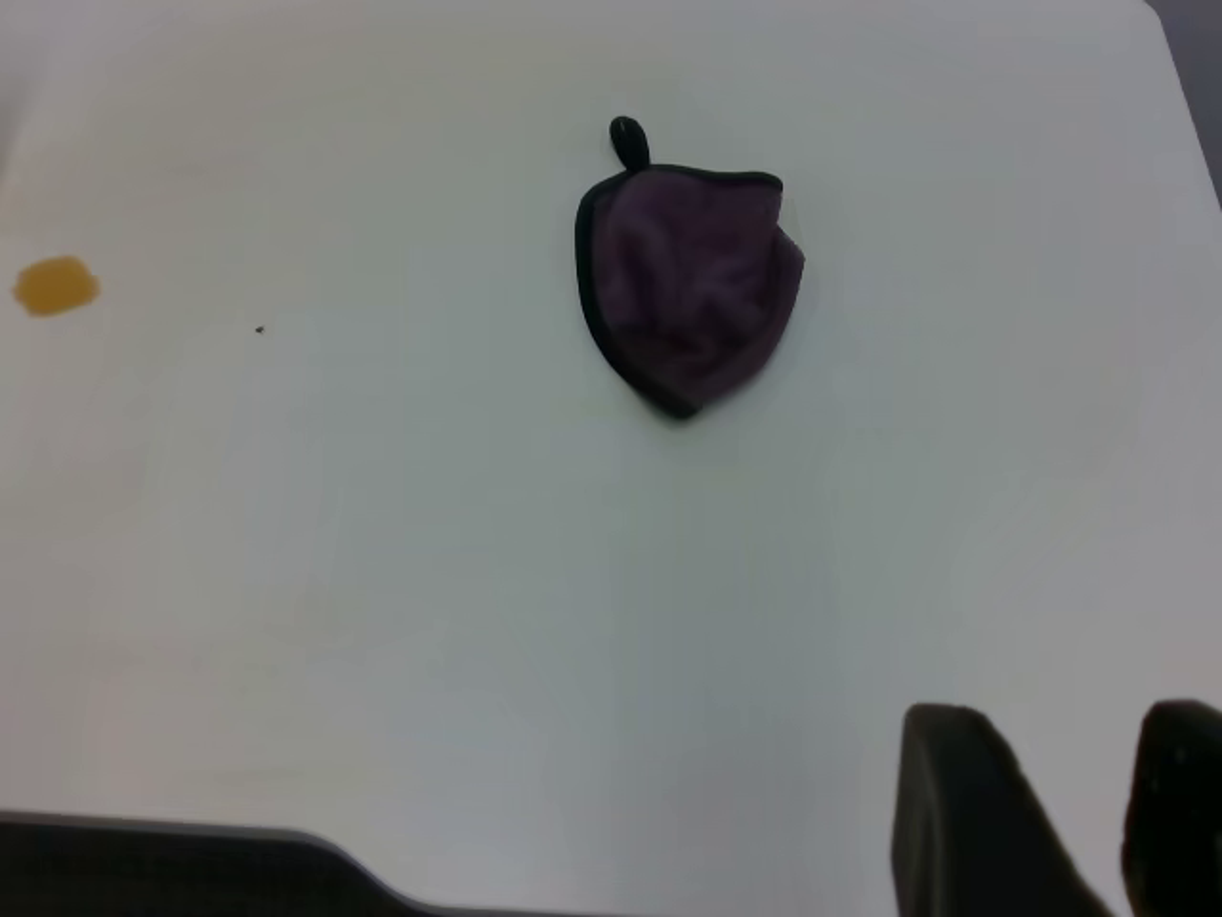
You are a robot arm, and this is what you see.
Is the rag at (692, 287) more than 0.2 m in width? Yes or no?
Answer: no
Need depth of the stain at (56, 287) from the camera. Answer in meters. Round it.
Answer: around 0.59 m
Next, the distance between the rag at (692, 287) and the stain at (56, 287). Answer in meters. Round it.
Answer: around 0.32 m
